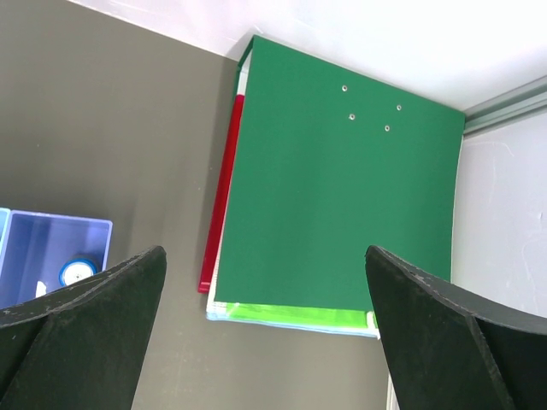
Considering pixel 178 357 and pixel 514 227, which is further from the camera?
pixel 514 227

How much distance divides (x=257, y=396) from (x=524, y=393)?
1.258ft

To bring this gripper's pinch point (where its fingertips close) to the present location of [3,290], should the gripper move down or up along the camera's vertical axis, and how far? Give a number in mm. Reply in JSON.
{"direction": "down", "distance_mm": 47}

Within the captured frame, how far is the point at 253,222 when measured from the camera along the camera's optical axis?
34.4 cm

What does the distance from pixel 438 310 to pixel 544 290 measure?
0.38m

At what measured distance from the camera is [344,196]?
0.39 meters

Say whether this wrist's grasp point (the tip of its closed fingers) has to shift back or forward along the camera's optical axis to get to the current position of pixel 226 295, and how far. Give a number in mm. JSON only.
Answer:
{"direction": "forward", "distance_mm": 179}

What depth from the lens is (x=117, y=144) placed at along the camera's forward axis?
0.36 metres

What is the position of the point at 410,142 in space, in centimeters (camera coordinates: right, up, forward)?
(17.7, 8.5, 43.1)

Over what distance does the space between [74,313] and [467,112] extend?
530 millimetres

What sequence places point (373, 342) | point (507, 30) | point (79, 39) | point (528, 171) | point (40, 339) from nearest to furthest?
point (40, 339) < point (507, 30) < point (79, 39) < point (528, 171) < point (373, 342)

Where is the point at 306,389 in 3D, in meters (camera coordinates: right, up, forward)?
(0.041, -0.226, 0.412)

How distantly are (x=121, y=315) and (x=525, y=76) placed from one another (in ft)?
1.58

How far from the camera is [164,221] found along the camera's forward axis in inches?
14.72

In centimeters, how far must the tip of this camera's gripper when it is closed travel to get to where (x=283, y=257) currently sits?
20.8

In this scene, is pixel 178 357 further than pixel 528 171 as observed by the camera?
No

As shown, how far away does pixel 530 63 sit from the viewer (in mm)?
366

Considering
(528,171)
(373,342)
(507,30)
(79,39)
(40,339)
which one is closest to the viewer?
(40,339)

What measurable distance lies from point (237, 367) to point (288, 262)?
142 millimetres

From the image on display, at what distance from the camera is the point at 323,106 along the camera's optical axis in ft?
1.26

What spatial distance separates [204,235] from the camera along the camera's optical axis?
1.276ft

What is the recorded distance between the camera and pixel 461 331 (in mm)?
75

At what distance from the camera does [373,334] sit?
436 mm

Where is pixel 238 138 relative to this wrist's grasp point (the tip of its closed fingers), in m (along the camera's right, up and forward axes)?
(-0.032, 0.091, 0.195)

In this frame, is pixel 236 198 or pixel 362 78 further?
pixel 362 78

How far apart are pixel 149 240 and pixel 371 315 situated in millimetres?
291

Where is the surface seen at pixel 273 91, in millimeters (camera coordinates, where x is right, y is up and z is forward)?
(0, 126, 362)
